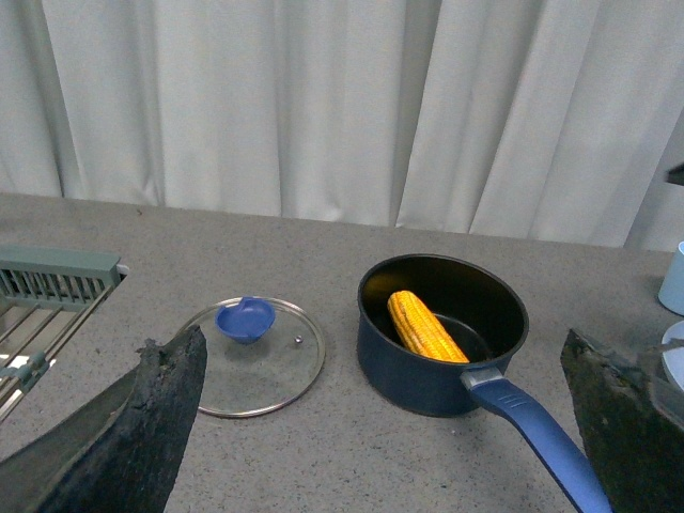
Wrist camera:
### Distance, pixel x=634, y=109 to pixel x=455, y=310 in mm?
394 mm

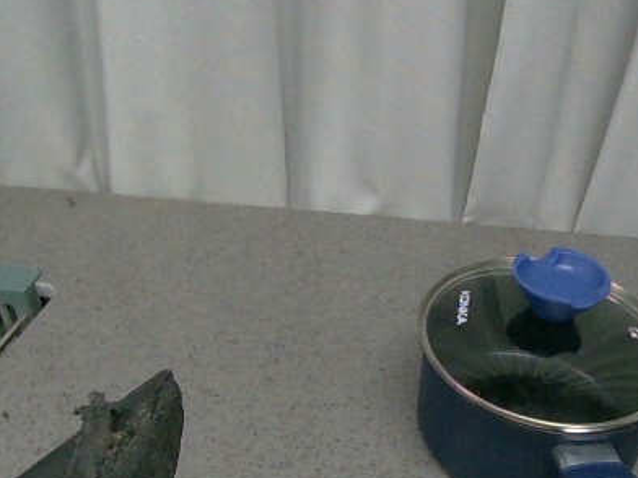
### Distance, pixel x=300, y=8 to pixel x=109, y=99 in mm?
226 mm

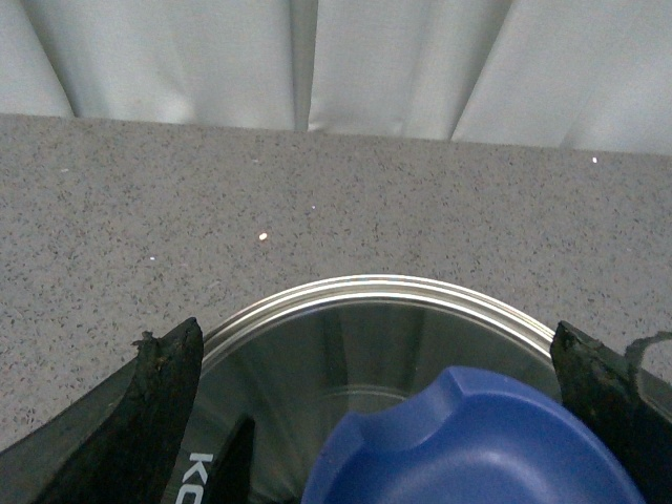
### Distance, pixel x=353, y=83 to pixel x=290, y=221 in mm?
117 mm

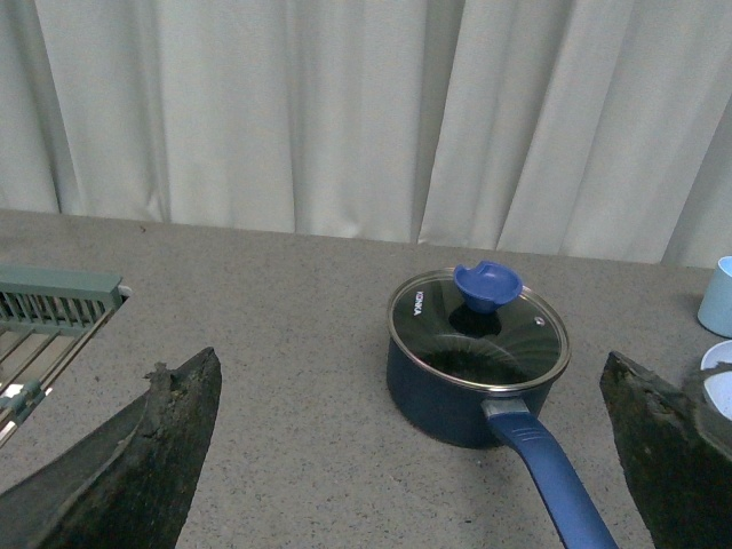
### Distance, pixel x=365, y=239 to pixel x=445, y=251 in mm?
128 mm

